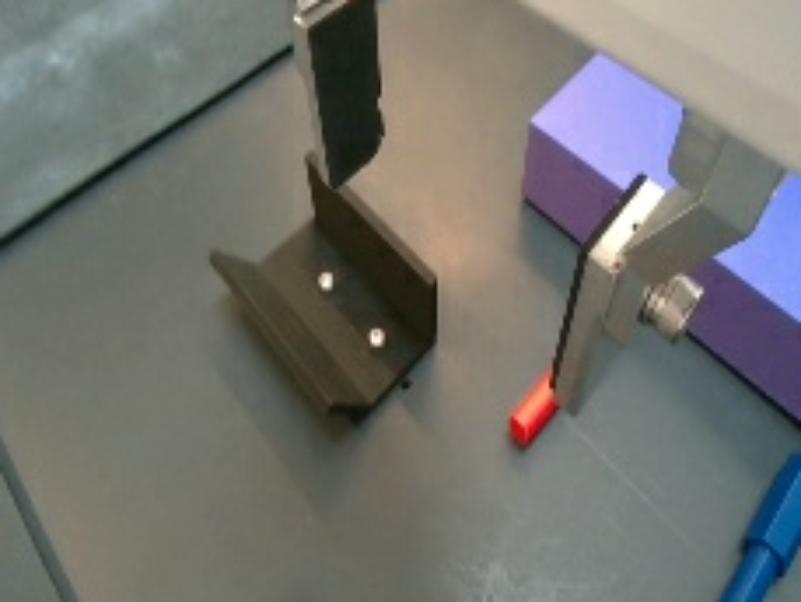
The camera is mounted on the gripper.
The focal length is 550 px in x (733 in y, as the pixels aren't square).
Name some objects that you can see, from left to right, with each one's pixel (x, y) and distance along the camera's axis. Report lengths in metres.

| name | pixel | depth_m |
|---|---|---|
| black metal bracket | [348, 309] | 0.363 |
| red cylinder | [536, 407] | 0.319 |

